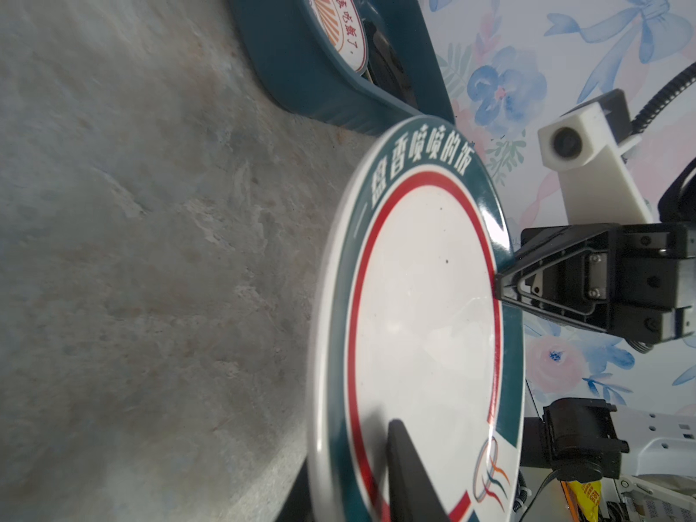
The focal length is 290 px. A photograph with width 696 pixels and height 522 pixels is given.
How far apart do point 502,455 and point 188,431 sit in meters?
0.164

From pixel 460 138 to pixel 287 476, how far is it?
0.630 ft

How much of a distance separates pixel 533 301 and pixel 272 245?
17.5 centimetres

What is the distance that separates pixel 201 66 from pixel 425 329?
20.7 centimetres

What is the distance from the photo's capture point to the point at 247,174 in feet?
0.666

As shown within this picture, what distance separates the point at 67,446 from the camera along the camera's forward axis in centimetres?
11.0

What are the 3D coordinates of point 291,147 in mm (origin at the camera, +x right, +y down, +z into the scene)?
(-45, -87, 245)

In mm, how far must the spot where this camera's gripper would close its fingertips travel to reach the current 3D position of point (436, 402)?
41

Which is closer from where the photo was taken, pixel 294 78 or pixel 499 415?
pixel 499 415

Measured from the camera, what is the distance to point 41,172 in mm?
125

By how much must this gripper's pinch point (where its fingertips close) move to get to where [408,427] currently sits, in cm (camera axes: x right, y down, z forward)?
(1.6, 0.3, 0.7)

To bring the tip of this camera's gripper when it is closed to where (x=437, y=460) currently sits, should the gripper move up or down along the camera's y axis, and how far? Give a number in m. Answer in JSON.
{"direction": "down", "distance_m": 0.024}

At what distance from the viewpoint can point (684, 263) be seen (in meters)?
0.154

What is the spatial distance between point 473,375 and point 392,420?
0.081m

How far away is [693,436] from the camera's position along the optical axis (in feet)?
0.999

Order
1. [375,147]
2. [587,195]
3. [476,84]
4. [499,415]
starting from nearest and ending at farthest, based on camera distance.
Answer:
[375,147], [499,415], [587,195], [476,84]

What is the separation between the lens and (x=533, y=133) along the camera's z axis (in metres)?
0.561

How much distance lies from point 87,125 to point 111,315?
82mm

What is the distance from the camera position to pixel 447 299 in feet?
0.450

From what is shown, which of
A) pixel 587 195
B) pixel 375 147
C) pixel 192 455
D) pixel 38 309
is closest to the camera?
pixel 375 147

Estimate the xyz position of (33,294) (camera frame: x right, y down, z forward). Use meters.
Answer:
(-0.114, 0.011, 0.114)

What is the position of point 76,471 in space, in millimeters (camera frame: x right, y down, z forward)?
(-97, 71, 110)

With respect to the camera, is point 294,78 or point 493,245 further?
point 294,78

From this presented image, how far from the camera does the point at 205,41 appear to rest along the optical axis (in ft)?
0.671

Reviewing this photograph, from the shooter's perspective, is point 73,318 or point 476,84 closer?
point 73,318

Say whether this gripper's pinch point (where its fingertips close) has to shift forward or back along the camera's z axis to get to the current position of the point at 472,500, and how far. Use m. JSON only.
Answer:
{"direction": "forward", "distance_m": 0.034}

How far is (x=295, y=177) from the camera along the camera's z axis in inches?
9.40
